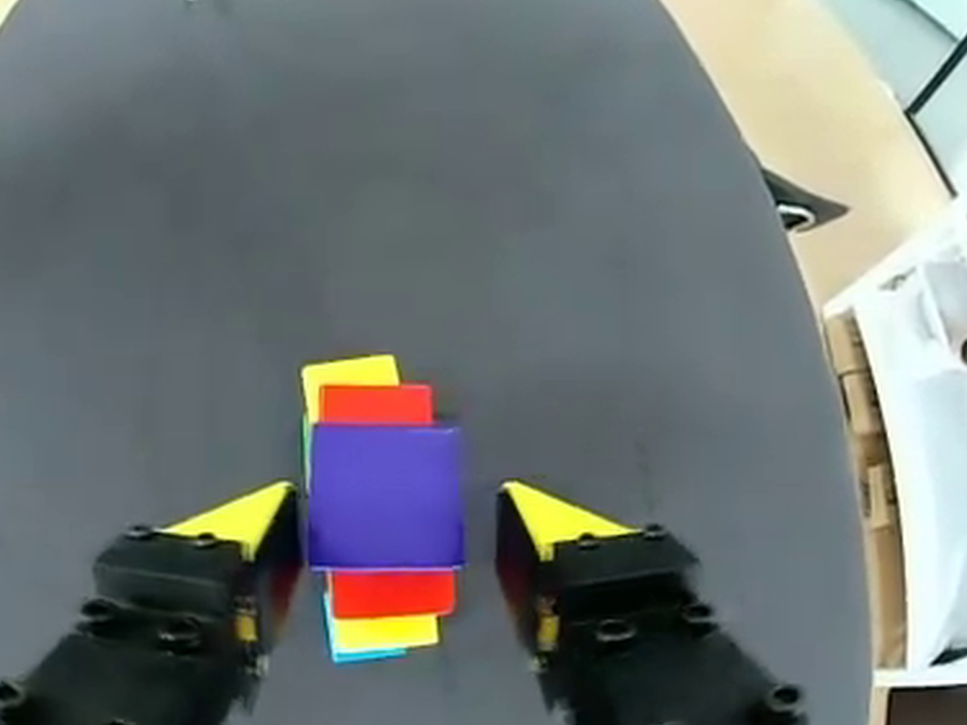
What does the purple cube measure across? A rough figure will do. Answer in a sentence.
I'd say 4 centimeters.

